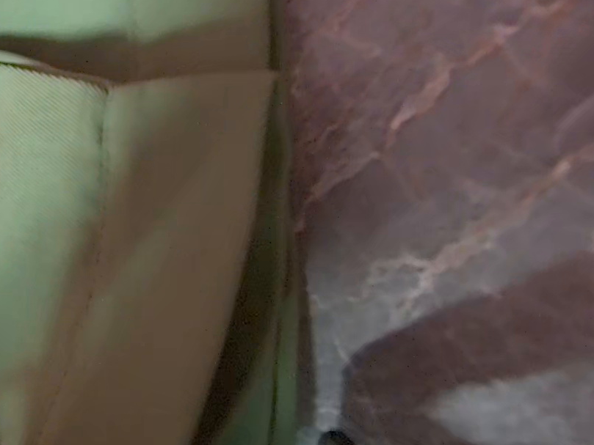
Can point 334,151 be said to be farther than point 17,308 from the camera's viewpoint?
No

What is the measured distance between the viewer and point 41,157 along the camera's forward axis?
124 millimetres

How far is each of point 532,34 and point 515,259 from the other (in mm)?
33

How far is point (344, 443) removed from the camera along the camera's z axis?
0.100 metres

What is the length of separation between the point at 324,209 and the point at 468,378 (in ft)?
0.121

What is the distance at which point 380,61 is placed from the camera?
0.321 feet

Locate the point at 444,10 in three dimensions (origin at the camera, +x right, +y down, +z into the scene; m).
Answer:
(0.023, -0.034, 0.092)

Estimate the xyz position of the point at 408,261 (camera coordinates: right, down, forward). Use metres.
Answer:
(0.019, 0.006, 0.103)

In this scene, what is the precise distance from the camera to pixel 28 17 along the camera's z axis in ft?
0.422

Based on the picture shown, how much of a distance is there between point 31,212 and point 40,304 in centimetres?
2.5

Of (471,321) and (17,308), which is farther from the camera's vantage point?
(17,308)

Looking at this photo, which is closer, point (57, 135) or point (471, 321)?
point (471, 321)

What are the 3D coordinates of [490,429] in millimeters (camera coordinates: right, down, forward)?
(31, 33, 102)

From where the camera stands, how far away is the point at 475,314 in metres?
0.100

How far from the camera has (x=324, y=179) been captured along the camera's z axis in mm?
106

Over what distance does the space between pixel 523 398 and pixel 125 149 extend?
0.291 ft

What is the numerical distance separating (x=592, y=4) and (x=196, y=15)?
6.8 cm

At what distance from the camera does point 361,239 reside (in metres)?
0.106

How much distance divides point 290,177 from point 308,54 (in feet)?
0.078

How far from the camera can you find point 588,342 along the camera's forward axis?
94 mm

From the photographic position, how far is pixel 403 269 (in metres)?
0.103
